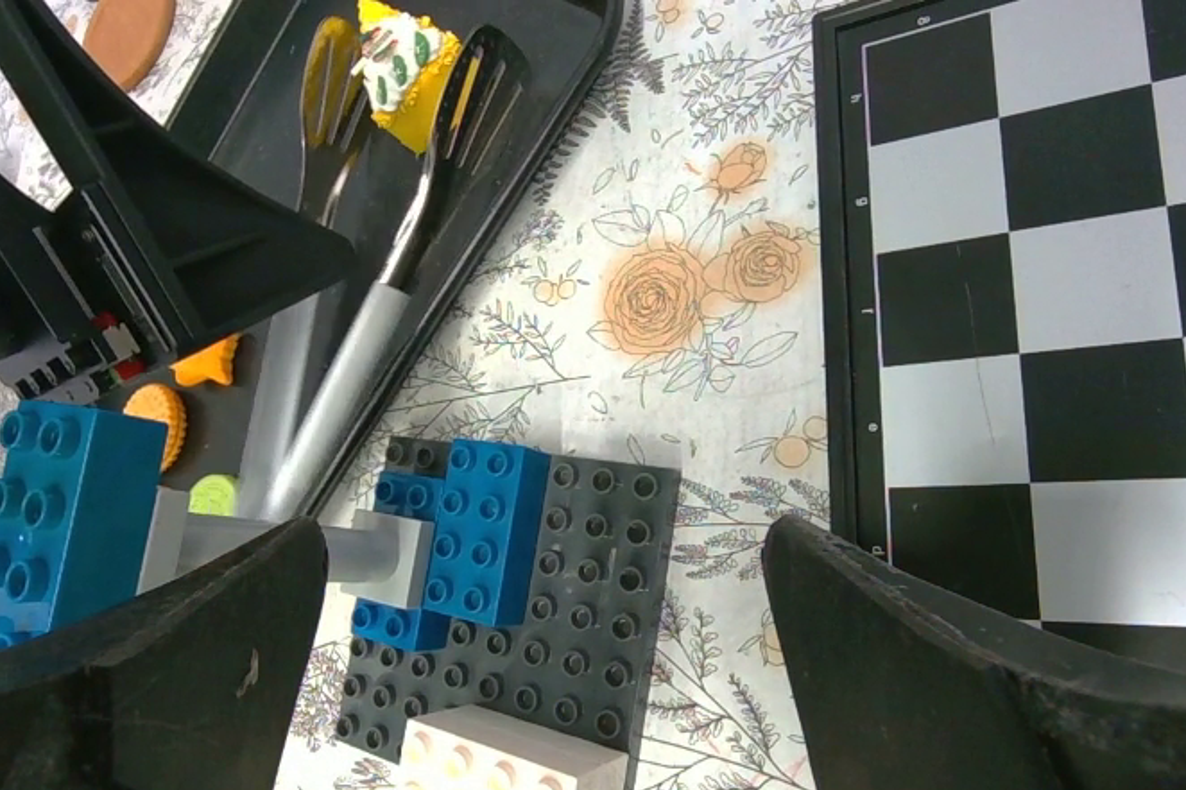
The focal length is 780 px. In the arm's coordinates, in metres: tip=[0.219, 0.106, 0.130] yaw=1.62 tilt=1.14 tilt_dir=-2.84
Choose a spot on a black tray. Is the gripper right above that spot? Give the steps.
Black tray: at (237, 111)
Where the gripper would land: (737, 558)
Error right in the image ~ -0.270 m
Error up in the image ~ 0.258 m
Image right, in the arm's axes = (cos(yaw), sin(yaw)) = (cos(1.62), sin(1.62)) = (-0.049, 0.999)
Image up, in the arm's axes = (-sin(yaw), cos(yaw)) = (-0.999, -0.049)
Move = error right * image right + error up * image up = -0.270 * (-0.049, 0.999) + 0.258 * (-0.999, -0.049) = (-0.245, -0.282) m
New position = tip + move = (0.219, 0.106) + (-0.245, -0.282) = (-0.026, -0.176) m
Length of the move = sqrt((-0.245)**2 + (-0.282)**2) = 0.374 m
Lined up (within 0.02 m)? 0.374 >= 0.02, so no
